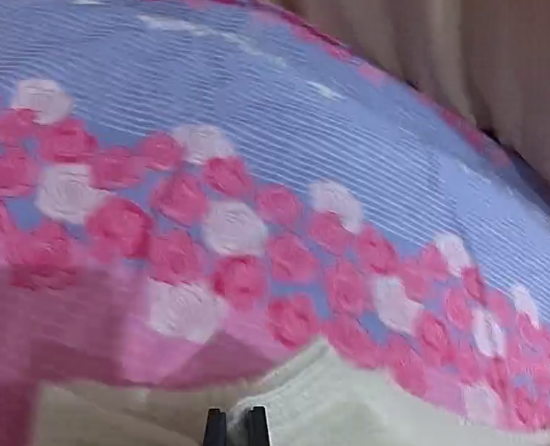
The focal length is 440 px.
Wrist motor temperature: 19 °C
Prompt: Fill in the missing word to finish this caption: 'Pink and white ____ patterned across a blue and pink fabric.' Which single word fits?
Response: Roses

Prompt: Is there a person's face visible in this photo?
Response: No, there is no face visible in the photo.

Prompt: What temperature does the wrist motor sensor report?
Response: The wrist motor sensor reports 19 °C.

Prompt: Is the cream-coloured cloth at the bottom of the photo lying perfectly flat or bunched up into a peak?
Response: Bunched up into a peak

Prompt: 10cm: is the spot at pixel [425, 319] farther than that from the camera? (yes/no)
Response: yes

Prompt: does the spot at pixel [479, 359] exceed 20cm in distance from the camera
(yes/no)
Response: yes

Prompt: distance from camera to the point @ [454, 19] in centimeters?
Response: 38.7cm

